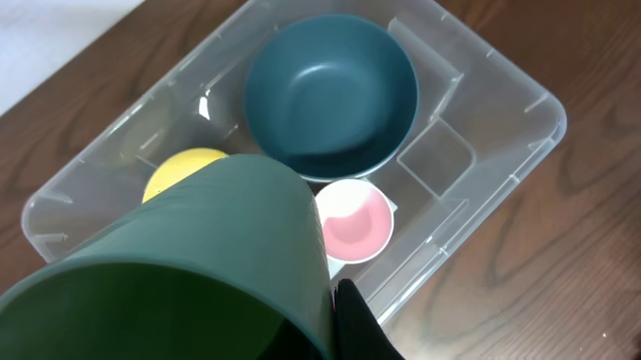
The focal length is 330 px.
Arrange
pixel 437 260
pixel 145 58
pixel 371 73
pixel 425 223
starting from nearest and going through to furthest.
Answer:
pixel 437 260 < pixel 371 73 < pixel 425 223 < pixel 145 58

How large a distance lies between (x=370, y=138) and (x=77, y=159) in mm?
276

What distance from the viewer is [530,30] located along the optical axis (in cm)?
41.0

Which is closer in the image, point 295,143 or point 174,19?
point 295,143

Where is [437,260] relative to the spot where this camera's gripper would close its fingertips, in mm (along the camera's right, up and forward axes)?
(86, -25, 146)

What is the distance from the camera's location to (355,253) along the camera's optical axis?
0.959 ft

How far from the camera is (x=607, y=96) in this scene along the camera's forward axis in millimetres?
390

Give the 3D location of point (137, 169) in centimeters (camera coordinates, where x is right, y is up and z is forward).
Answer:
(-19.1, 1.2, 33.3)

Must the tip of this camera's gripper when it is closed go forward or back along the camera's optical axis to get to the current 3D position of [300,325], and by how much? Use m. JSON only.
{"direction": "back", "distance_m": 0.031}

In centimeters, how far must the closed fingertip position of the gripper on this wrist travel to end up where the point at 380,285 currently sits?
29.6

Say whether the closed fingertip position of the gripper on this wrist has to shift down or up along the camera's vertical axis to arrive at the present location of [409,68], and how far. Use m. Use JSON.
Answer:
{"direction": "up", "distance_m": 0.139}

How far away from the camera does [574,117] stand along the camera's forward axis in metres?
0.39

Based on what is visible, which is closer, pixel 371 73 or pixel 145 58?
pixel 371 73

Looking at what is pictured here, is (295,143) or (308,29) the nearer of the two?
(308,29)

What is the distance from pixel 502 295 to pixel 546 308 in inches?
1.90

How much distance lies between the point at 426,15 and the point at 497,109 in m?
0.11

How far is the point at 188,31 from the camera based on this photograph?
17.42 inches

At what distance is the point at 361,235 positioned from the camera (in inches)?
11.80

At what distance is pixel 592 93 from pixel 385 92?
26.7cm

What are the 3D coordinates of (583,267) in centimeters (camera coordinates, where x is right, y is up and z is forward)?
(29.2, -9.7, 36.0)

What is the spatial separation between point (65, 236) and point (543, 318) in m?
0.49

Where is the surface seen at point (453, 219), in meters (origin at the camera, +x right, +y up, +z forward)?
(0.111, -0.033, 0.278)

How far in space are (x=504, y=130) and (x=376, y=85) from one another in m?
0.14

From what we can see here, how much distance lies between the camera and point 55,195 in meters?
0.28

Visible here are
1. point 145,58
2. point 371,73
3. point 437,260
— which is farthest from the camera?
point 145,58

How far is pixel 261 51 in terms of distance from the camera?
325 mm

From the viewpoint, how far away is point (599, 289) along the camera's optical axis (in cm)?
35.6
